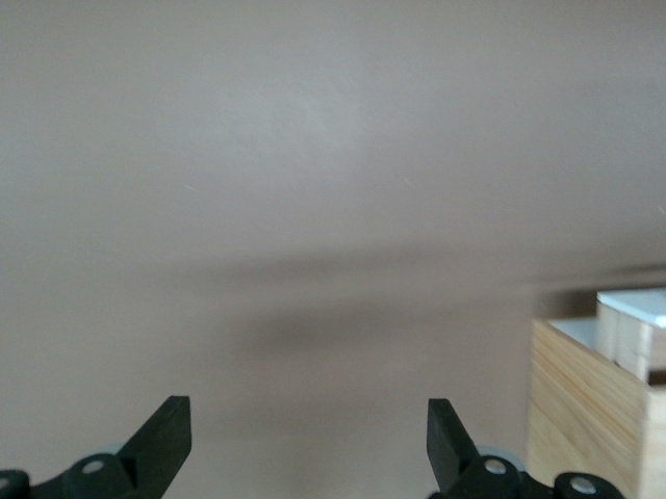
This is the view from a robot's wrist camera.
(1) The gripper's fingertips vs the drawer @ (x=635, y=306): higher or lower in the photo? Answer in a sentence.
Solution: In the photo, the gripper's fingertips appear lower than the drawer @ (x=635, y=306).
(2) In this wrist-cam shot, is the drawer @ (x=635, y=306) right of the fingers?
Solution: yes
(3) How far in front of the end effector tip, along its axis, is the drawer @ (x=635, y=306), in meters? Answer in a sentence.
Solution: Measured along the approach axis, the fingertips are short of the drawer @ (x=635, y=306) by 0.25 m.
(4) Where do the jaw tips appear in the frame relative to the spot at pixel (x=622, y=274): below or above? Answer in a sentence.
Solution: In the frame, the jaw tips are below the spot at pixel (x=622, y=274).
